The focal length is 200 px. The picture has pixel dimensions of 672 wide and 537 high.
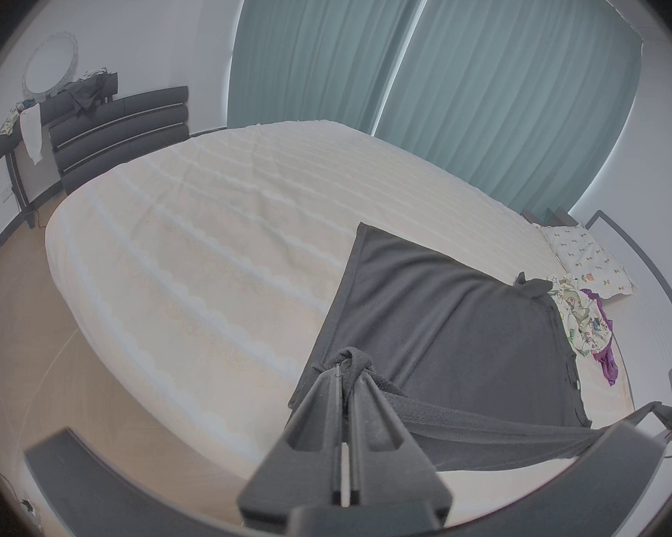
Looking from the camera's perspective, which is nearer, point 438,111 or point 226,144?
point 226,144

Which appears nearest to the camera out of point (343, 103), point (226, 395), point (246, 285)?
point (226, 395)

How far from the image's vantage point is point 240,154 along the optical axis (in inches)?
17.92

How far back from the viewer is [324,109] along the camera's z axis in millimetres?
1372

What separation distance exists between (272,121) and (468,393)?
220.7 cm

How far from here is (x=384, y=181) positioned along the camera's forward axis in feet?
1.815

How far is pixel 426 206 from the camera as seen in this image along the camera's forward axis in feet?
1.685

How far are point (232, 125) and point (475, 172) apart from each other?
2381 millimetres

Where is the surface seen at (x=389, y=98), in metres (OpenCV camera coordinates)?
(0.375, -1.252, 1.158)

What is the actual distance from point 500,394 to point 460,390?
7.1cm

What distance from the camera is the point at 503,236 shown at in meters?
0.592

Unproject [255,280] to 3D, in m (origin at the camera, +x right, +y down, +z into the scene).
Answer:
(-0.094, 0.014, 0.223)

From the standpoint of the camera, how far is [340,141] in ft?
2.546

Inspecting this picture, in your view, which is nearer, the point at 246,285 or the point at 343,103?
the point at 246,285

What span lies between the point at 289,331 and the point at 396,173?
66.8cm

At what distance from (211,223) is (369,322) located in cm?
25.9

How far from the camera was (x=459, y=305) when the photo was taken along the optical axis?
0.276m

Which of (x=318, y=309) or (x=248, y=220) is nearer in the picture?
(x=318, y=309)

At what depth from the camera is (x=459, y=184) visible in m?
0.915

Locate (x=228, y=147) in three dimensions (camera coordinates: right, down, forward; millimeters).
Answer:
(-303, -338, 470)

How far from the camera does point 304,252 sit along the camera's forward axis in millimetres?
274

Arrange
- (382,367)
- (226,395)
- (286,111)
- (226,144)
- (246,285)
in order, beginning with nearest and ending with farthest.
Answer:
(226,395)
(382,367)
(246,285)
(226,144)
(286,111)

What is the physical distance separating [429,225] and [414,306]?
26.7 centimetres
